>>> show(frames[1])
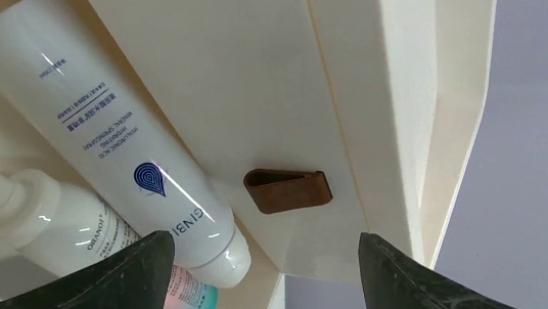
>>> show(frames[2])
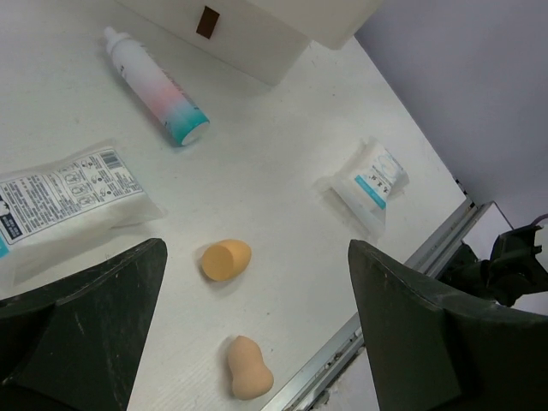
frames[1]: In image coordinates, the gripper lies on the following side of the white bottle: right.
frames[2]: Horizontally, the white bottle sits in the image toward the left.
